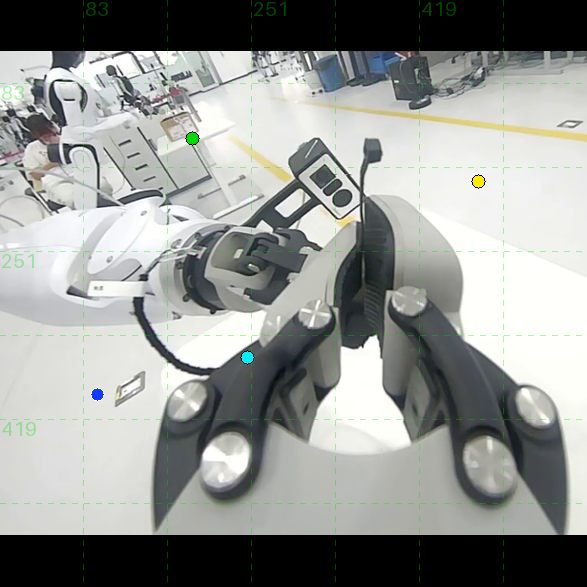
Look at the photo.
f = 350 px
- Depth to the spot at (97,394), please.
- roughly 6.2 feet
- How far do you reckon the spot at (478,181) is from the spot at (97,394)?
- roughly 7.3 feet
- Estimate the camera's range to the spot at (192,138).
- roughly 8.5 feet
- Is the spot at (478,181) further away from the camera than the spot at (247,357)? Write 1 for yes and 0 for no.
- 1
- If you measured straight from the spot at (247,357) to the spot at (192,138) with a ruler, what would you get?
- roughly 9.4 feet
